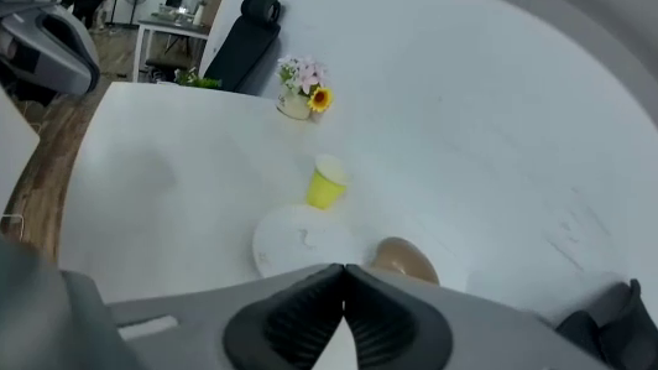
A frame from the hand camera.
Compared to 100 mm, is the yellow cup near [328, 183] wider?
no
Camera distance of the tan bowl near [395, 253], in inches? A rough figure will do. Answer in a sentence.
Along the camera's viewing axis, the tan bowl near [395, 253] is 11 in out.
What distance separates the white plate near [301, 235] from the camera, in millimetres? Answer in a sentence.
The white plate near [301, 235] has a depth from the camera of 257 mm.
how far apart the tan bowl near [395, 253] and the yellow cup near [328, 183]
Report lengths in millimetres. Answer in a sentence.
The yellow cup near [328, 183] lies at a distance from the tan bowl near [395, 253] of about 158 mm.
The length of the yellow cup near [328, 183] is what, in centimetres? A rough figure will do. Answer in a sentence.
Judging from the image, the yellow cup near [328, 183] is about 9 cm long.
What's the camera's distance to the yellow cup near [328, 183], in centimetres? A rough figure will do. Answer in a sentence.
From where the picture was taken, the yellow cup near [328, 183] is about 28 cm away.
